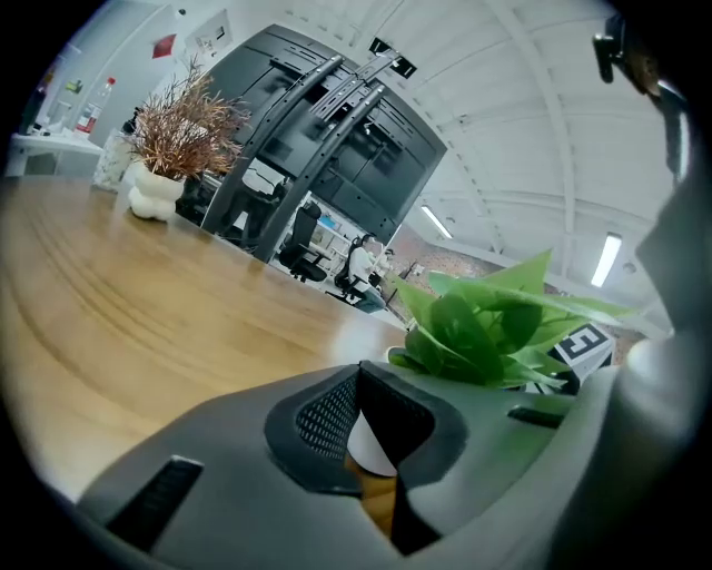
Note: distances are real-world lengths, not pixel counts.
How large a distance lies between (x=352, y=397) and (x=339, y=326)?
23.8 centimetres

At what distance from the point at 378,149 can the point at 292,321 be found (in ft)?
2.48

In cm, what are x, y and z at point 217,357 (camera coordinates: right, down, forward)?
(-12.0, 6.4, 11.3)

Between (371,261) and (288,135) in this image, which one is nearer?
(288,135)

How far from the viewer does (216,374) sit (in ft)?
0.33

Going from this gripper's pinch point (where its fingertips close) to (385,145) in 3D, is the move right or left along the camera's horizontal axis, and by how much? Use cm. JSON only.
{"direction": "right", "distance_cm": 11.3}

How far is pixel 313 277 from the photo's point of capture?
74.27 inches

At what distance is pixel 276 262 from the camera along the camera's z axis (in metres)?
2.02

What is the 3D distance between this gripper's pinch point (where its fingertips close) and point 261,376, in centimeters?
10.1

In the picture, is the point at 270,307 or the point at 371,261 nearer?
the point at 270,307

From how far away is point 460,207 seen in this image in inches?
119.65

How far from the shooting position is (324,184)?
58.3 cm

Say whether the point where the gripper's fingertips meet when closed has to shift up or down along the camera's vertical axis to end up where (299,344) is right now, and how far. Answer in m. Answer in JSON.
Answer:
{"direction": "down", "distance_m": 0.026}

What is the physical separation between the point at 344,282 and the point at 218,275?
7.466 feet

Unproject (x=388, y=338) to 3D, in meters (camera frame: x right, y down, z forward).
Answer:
(0.082, 0.146, 0.428)

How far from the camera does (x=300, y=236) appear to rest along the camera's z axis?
184.1cm

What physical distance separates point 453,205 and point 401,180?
327.7 centimetres

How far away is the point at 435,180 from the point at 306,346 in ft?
11.98

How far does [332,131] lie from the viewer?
17.44 inches

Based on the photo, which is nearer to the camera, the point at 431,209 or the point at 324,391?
the point at 324,391

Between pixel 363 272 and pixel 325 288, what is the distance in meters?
0.80

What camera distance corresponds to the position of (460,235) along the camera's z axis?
157.71 inches

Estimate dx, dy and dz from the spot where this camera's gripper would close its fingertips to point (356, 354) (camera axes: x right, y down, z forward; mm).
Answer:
(-10, 65, 157)

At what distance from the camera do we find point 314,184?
574mm

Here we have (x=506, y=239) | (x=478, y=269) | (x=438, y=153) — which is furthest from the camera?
(x=478, y=269)

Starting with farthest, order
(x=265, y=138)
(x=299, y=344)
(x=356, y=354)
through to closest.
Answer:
(x=265, y=138) > (x=356, y=354) > (x=299, y=344)

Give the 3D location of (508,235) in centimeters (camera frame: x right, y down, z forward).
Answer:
(318.5, -101.8, 276.8)
